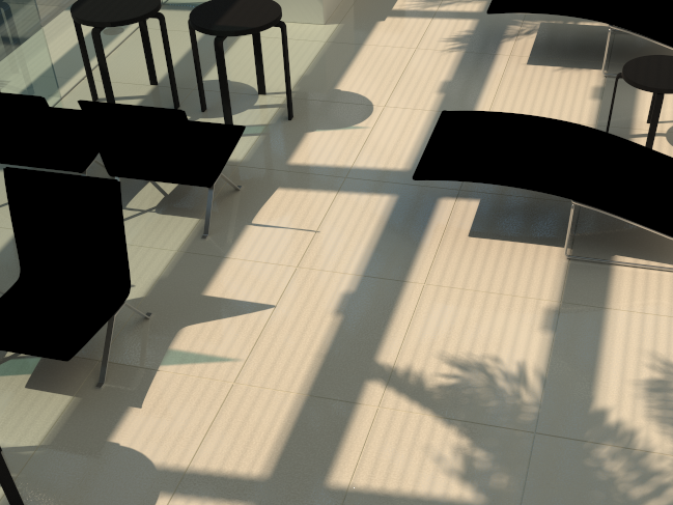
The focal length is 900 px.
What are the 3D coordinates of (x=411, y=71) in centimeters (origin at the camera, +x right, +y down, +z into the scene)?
(63, -148, 818)

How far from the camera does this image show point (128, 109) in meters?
5.80

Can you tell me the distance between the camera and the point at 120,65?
8.53m

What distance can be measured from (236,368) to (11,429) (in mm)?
1246

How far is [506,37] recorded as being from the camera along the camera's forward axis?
28.4 feet

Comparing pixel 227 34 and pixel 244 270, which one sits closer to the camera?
pixel 244 270

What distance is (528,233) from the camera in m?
6.05

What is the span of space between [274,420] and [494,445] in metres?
1.15

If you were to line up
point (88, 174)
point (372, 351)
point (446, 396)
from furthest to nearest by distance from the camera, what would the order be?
1. point (88, 174)
2. point (372, 351)
3. point (446, 396)

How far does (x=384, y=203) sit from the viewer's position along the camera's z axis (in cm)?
644

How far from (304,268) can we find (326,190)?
37.1 inches

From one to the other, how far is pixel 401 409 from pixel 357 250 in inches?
59.7

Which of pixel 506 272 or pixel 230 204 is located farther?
pixel 230 204

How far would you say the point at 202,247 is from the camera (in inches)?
239

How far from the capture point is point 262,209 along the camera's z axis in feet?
21.1

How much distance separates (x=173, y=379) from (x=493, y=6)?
456 cm

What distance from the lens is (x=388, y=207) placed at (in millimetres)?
6390

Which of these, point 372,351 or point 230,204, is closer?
point 372,351

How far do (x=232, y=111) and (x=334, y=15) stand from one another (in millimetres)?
2074

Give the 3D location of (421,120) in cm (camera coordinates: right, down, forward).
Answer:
(66, -98, 743)

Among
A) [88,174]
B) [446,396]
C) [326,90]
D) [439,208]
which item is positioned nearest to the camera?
[446,396]

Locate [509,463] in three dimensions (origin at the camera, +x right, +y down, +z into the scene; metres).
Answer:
(0.86, 1.02, 4.36)

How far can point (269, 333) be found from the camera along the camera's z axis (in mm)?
5298
